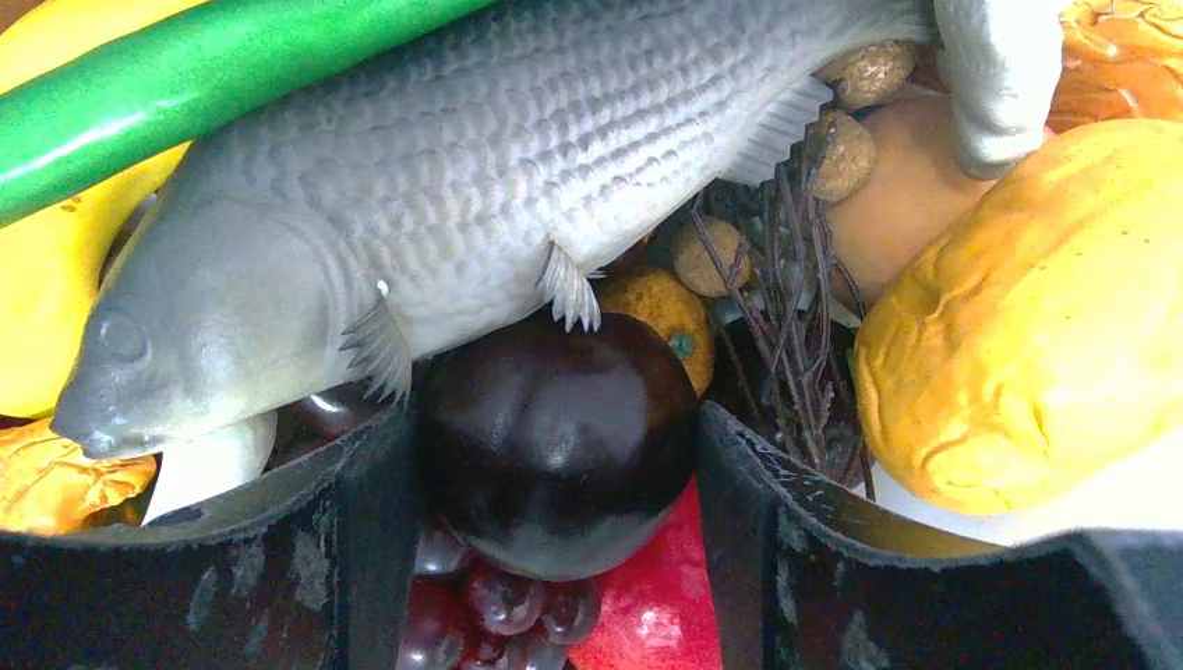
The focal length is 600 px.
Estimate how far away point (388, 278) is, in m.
0.106
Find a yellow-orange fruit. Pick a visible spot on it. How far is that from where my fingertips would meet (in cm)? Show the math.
Where the fingertips would meet: at (565, 409), depth ≈ 14.9 cm
Yellow-orange fruit: at (1019, 321), depth ≈ 10.9 cm
Forward = object depth - fingertip depth = 10.9 - 14.9 = -4.0 cm
Right of the fingertips ≈ 8.4 cm
Down from the fingertips ≈ -2.1 cm
Total distance = sqrt(forward^2 + right^2 + down^2) = sqrt((-4.0)^2 + 8.4^2 + (-2.1)^2) = 9.5 cm
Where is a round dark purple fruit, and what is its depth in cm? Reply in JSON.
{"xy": [558, 447], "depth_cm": 11.7}
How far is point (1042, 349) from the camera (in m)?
0.107
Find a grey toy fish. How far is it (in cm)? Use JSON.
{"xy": [488, 183], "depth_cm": 10.8}
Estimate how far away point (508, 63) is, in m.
0.108
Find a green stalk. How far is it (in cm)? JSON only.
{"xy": [209, 70], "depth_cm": 9.2}
